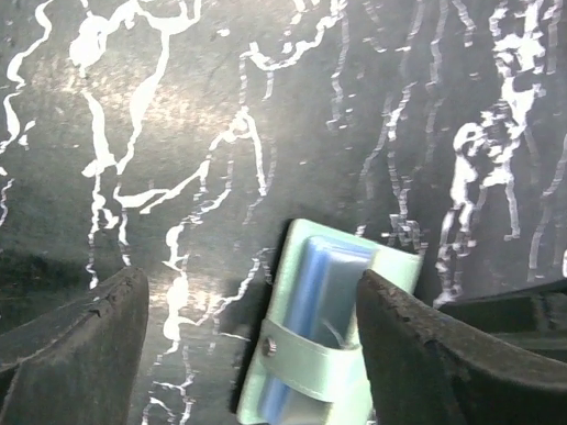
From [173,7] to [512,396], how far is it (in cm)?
18.9

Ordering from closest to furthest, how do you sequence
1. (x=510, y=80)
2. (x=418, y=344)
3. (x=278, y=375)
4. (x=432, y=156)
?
1. (x=418, y=344)
2. (x=278, y=375)
3. (x=432, y=156)
4. (x=510, y=80)

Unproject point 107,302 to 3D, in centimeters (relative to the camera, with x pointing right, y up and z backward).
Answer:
(-4.2, -2.2, -11.1)

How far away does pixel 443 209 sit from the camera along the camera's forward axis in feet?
0.95

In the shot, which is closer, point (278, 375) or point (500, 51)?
point (278, 375)

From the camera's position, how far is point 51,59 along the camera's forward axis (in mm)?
176

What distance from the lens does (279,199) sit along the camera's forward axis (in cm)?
23.3

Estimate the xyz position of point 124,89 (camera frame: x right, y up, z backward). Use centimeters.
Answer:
(-6.5, 5.0, -19.1)

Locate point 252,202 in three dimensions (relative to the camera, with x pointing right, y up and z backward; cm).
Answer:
(-1.5, 0.5, -22.6)

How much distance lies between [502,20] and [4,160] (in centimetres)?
28.4

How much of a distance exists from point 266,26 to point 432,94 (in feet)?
0.36

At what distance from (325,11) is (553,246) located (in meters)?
0.24

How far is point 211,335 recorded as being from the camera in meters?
0.22

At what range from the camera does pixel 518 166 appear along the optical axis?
1.049ft

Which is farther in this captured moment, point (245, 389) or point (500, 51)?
point (500, 51)

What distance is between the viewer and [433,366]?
0.290ft

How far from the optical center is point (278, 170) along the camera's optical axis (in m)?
0.23

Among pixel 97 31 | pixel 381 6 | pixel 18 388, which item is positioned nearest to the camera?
pixel 18 388

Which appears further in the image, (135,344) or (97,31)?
(97,31)

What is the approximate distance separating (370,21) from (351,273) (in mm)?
129

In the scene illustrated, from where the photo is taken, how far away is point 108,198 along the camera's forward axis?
0.631 feet

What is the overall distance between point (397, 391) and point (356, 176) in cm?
15.7

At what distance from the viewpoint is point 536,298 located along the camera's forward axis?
26.1cm
